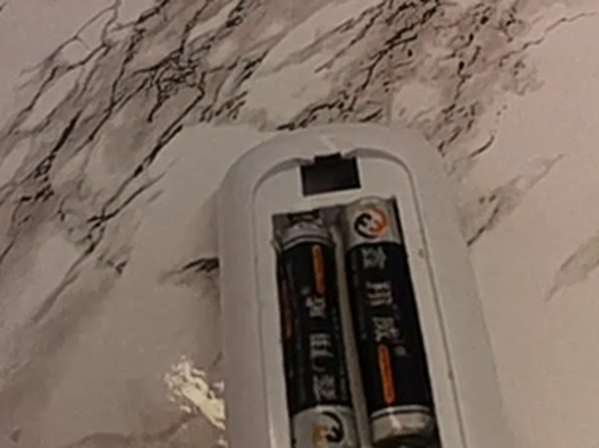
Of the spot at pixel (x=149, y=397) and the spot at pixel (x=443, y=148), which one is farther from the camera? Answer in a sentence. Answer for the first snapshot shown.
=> Measured from the camera, the farther of the spot at pixel (x=443, y=148) and the spot at pixel (x=149, y=397) is the spot at pixel (x=443, y=148).
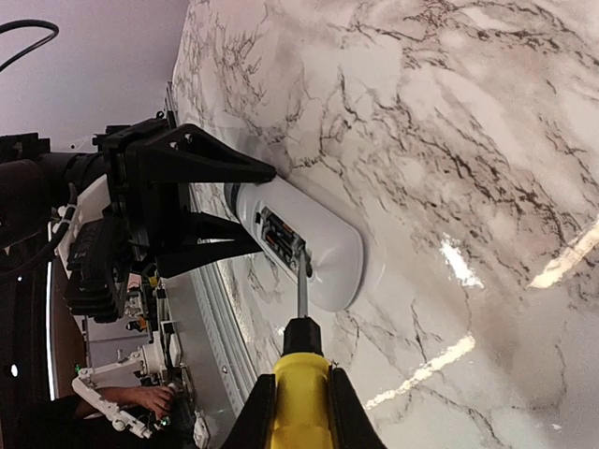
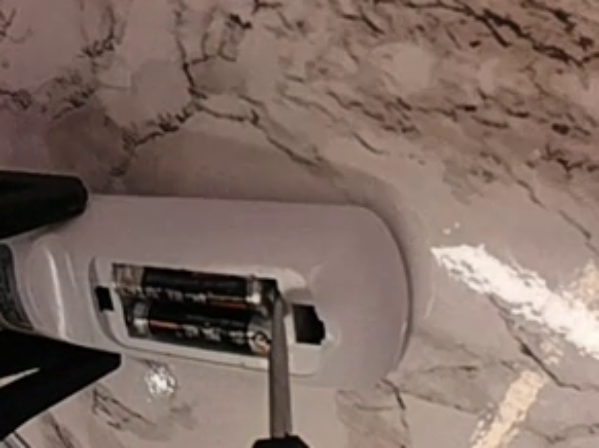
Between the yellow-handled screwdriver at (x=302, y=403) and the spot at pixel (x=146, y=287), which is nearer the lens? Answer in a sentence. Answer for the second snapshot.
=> Between the yellow-handled screwdriver at (x=302, y=403) and the spot at pixel (x=146, y=287), the nearer to the camera turns out to be the yellow-handled screwdriver at (x=302, y=403).
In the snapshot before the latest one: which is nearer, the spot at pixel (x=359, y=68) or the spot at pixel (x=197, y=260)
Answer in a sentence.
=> Of the spot at pixel (x=359, y=68) and the spot at pixel (x=197, y=260), the camera is closer to the spot at pixel (x=359, y=68).
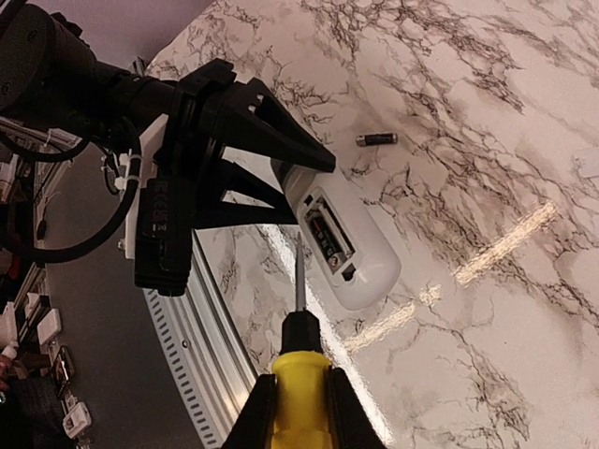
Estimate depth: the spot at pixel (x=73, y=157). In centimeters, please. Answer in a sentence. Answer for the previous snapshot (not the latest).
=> The distance between the lens and the spot at pixel (x=73, y=157) is 22.2 cm.
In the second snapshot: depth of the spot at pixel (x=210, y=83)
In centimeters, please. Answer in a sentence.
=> The camera is separated from the spot at pixel (x=210, y=83) by 34.7 cm.
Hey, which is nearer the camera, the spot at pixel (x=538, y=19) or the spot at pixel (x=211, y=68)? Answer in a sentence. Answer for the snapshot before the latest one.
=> From the camera's viewpoint, the closer of the spot at pixel (x=538, y=19) and the spot at pixel (x=211, y=68) is the spot at pixel (x=538, y=19).
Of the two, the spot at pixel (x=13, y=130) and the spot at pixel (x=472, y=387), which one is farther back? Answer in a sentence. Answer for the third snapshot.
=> Of the spot at pixel (x=13, y=130) and the spot at pixel (x=472, y=387), the one farther from the camera is the spot at pixel (x=13, y=130).
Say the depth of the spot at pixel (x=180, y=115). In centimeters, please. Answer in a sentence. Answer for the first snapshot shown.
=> Measured from the camera, the spot at pixel (x=180, y=115) is 16.1 cm away.
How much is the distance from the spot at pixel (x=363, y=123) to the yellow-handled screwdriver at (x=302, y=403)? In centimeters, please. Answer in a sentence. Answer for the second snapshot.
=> A straight line from the spot at pixel (x=363, y=123) to the yellow-handled screwdriver at (x=302, y=403) would be 11.5 cm long.
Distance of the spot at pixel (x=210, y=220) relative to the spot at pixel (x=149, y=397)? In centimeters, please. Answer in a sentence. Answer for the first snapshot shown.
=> Measured point to point, the spot at pixel (x=149, y=397) and the spot at pixel (x=210, y=220) are 4.0 cm apart.
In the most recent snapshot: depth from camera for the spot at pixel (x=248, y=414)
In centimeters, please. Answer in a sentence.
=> The distance from the camera to the spot at pixel (x=248, y=414) is 6.8 cm.
